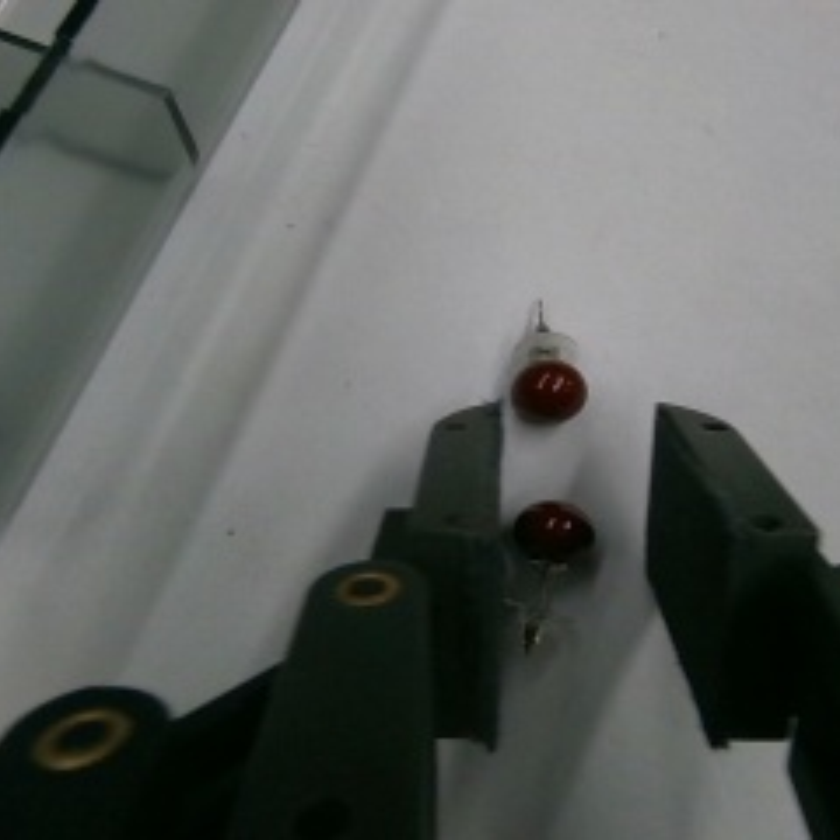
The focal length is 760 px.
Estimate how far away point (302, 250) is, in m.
0.124
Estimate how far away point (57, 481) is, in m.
0.110
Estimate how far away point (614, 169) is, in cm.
13.4
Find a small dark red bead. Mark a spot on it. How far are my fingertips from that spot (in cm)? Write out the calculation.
Where the fingertips would meet: at (575, 470), depth: about 11.4 cm
Small dark red bead: at (551, 390), depth: about 11.0 cm
Ahead = object depth - fingertip depth = 11.0 - 11.4 = -0.4 cm
Right of the fingertips: about -0.4 cm
Down from the fingertips: about -1.2 cm
Distance = sqrt(ahead^2 + right^2 + down^2) = sqrt((-0.4)^2 + (-0.4)^2 + (-1.2)^2) = 1.3 cm
